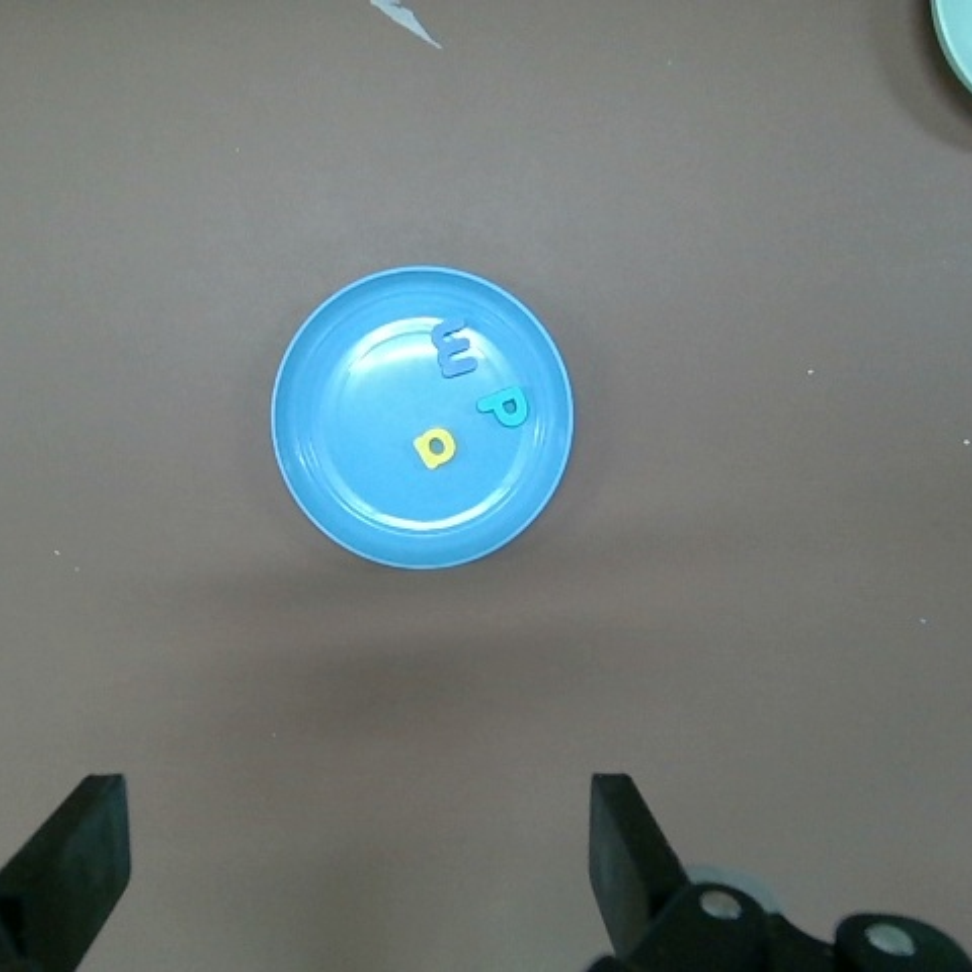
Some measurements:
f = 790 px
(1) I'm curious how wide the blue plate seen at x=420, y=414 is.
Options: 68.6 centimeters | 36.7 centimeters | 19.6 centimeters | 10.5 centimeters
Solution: 19.6 centimeters
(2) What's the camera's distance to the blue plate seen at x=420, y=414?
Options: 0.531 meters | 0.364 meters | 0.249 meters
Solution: 0.531 meters
